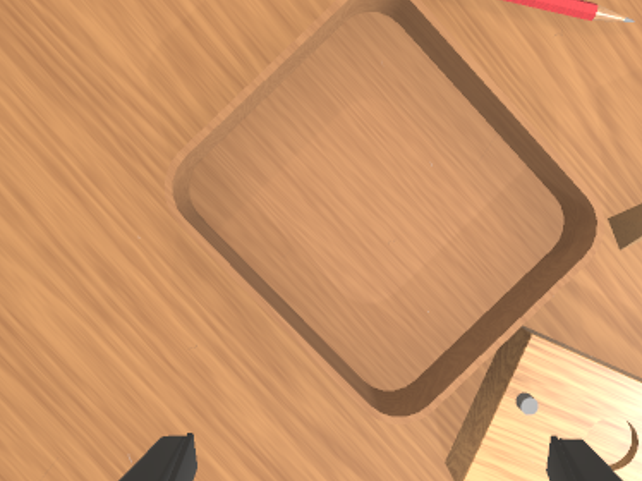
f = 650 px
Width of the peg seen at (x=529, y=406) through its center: 9 mm
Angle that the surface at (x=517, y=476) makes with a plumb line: 90 deg
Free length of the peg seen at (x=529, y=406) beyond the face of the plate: 9 mm
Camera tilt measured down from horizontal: 85 deg
